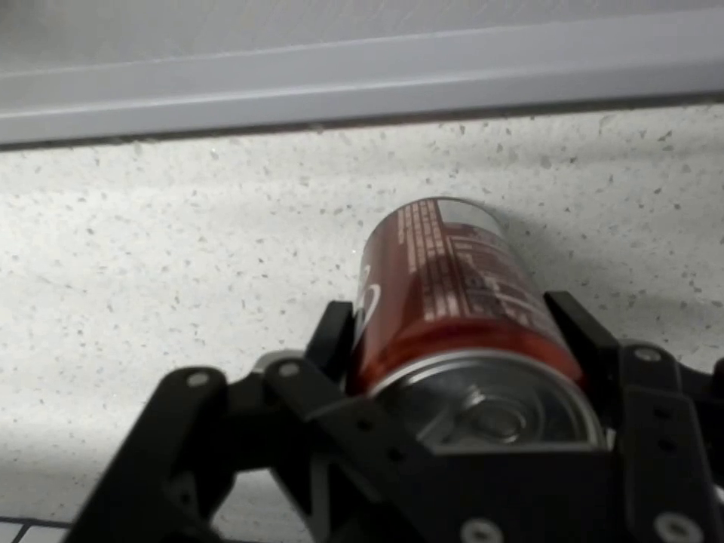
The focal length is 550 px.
What is the Euclidean distance between the red can at 460,278 and the surface at 427,99?
Answer:
0.062 metres
Judge whether the red can at 460,278 lies more than 0.059 metres away from the camera. Write 1 for yes and 0 for no.
Answer:
1
what depth is the surface at 468,279 at
Answer:
0.140 metres
How far is the surface at 50,504 from me, looking through this camera?
Answer:
0.325 metres
